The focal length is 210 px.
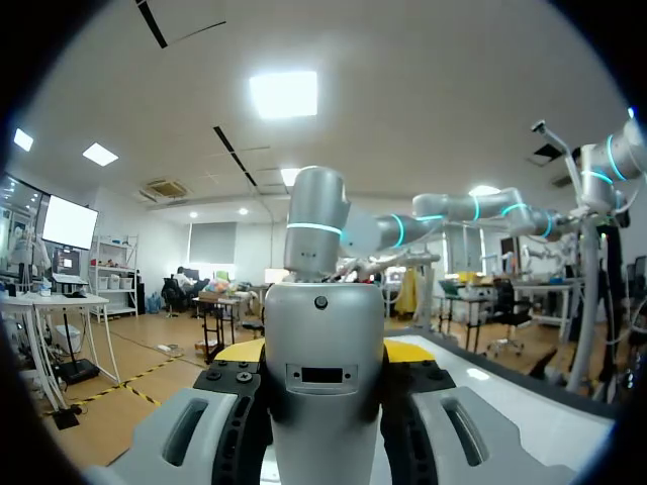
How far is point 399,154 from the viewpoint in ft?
8.802

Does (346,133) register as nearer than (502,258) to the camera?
Yes

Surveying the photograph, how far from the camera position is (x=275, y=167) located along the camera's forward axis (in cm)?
304.7

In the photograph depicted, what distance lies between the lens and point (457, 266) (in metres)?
4.330

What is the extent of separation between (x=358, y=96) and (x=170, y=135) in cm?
222.2

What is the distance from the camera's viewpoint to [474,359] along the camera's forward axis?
0.416 metres

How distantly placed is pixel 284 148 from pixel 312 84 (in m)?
1.212

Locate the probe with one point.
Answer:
(324,405)

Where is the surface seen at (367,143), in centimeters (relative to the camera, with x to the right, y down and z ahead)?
(50.0, -137.3, 249.5)

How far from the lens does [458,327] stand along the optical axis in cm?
297.0

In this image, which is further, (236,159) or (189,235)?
(189,235)

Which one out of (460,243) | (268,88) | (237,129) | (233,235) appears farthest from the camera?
(233,235)

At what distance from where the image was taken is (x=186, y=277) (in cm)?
456.3

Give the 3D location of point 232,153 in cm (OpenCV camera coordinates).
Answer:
(-131.7, -132.4, 249.0)

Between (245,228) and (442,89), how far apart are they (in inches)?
191.44

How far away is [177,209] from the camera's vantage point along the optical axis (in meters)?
4.006

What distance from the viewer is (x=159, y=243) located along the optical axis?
13.425 feet

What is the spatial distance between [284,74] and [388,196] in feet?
10.928
